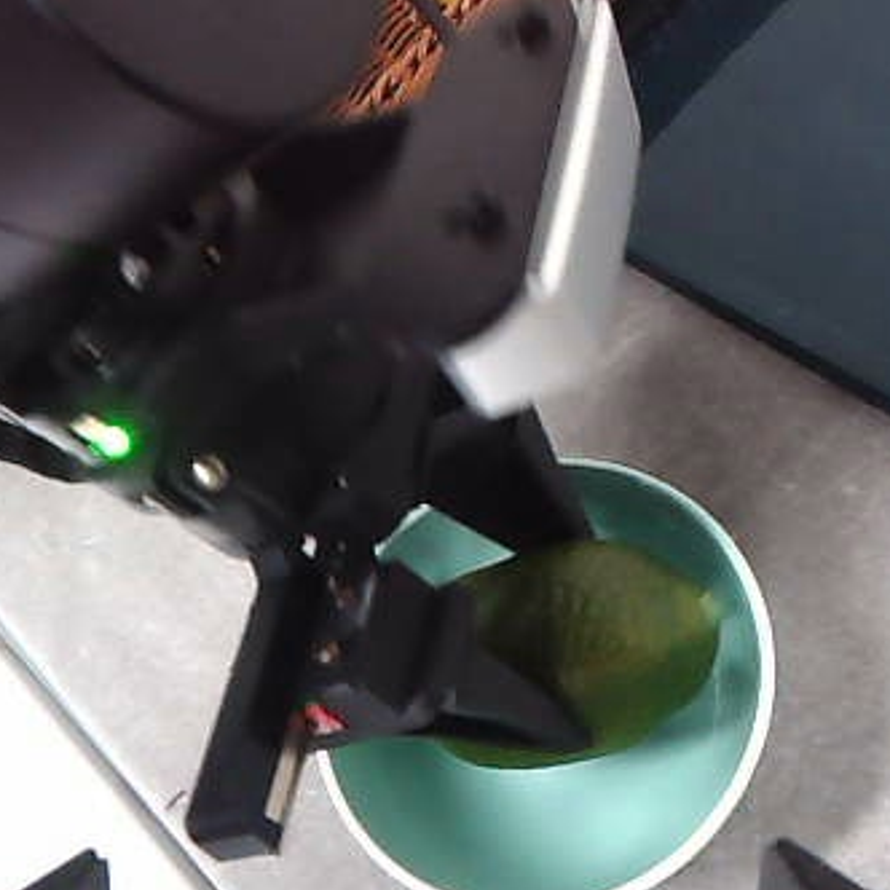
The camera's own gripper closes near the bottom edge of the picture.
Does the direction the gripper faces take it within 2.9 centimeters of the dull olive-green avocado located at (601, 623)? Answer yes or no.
no
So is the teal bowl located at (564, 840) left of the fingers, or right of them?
right
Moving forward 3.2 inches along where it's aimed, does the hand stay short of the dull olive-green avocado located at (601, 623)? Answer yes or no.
yes
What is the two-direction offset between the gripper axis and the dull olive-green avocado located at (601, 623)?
3.8 centimeters to the right, then 3.5 centimeters down
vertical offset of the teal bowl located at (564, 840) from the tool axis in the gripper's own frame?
11.0 centimeters down
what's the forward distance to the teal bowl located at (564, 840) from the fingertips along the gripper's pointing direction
17.9 centimeters
